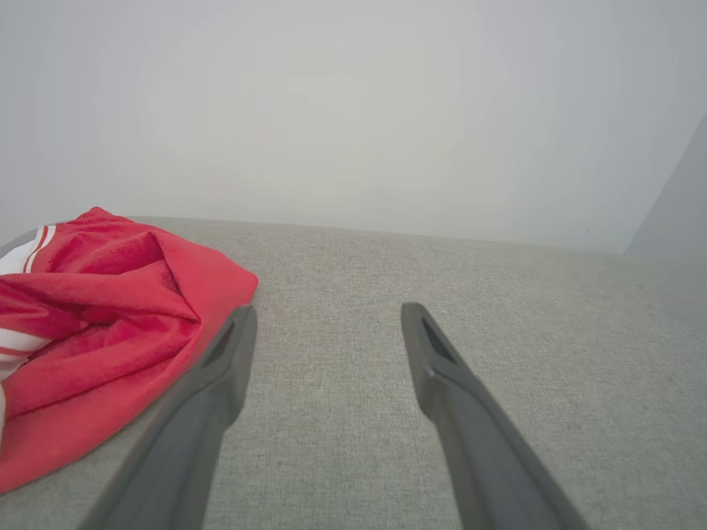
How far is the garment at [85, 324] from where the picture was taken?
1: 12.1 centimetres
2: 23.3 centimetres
2
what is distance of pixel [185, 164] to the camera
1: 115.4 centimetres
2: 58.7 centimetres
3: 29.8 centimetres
2
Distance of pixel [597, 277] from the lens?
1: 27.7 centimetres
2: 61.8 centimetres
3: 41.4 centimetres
3
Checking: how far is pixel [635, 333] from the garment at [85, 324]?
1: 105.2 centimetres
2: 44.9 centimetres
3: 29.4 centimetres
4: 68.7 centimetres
2
